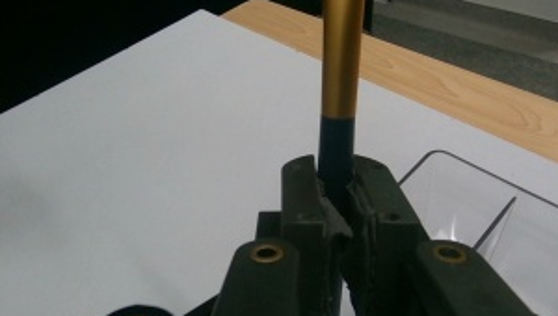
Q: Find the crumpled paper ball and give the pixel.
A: Not found.
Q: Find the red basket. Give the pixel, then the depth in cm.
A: Red basket not found.
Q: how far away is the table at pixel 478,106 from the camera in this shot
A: 39.4 centimetres.
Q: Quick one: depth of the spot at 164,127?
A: 41.4 centimetres.
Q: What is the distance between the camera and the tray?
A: 20.8 centimetres.
